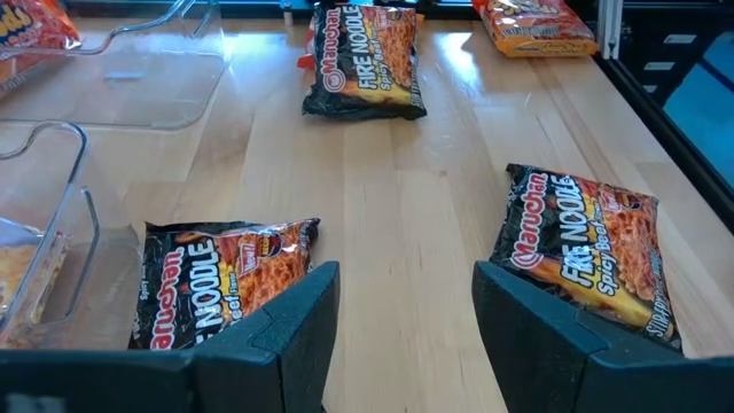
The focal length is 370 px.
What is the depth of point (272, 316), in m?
0.07
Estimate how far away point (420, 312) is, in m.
0.26
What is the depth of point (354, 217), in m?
0.31
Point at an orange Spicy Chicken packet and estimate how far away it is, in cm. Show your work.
Location: (536, 29)
Edge pixels: (486, 28), (587, 28)
Apparent size = 587 - 486 = 101 px
True size ≈ 12.6 cm
Depth = focal length × true size / apparent size = 370 × 12.6 / 101 = 46.2 cm
